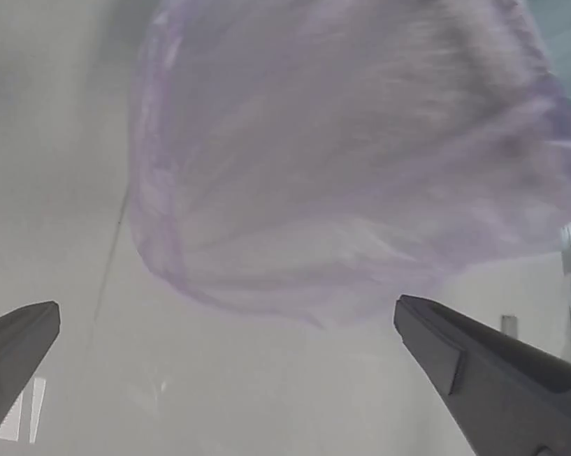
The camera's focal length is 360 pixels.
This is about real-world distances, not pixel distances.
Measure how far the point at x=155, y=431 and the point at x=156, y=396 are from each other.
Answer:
about 3.0 centimetres
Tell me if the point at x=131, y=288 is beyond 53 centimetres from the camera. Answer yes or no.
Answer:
no
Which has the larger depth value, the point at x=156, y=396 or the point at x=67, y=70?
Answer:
the point at x=156, y=396
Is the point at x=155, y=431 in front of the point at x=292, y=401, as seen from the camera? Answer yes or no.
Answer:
yes
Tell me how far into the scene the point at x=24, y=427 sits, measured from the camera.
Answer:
about 21.1 centimetres
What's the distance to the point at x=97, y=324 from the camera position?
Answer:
about 25.7 centimetres
